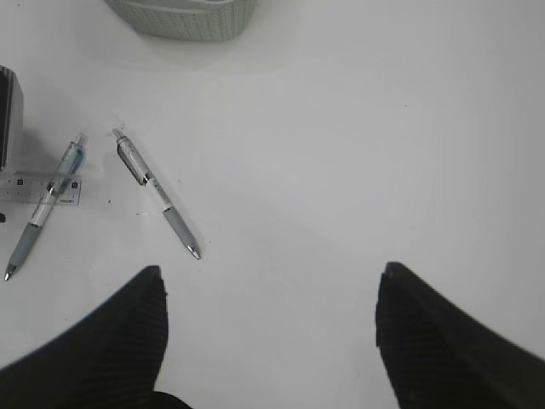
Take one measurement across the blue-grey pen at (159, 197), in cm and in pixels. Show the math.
Actual span ≈ 14.7 cm
Opposite edges: (113, 132), (200, 254)
Span in pixels = √((200 - 113)² + (254 - 132)²) = 150 px
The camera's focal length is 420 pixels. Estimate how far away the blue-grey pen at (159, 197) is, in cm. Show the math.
Distance from the camera = focal length × actual span / span in pixels = 420 × 14.7 / 150 = 41.2 cm
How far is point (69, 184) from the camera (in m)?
0.404
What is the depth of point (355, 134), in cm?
41.8
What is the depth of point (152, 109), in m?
0.416
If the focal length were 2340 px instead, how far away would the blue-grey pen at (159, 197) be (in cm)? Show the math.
Distance from the camera = focal length × actual span / span in pixels = 2340 × 14.7 / 150 = 229.3 cm
